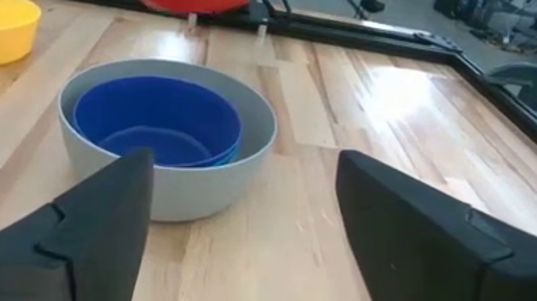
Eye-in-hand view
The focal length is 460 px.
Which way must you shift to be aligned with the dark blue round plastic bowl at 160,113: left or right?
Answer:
left
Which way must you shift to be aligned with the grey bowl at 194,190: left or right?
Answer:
left
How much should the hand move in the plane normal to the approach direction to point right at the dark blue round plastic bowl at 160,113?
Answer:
5.3 centimetres left and 9.8 centimetres down
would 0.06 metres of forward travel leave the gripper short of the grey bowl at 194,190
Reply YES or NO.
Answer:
YES
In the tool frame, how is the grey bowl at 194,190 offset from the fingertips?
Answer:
2.1 centimetres left, 10.6 centimetres down and 15.0 centimetres forward
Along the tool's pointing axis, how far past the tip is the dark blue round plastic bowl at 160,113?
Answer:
25.4 centimetres
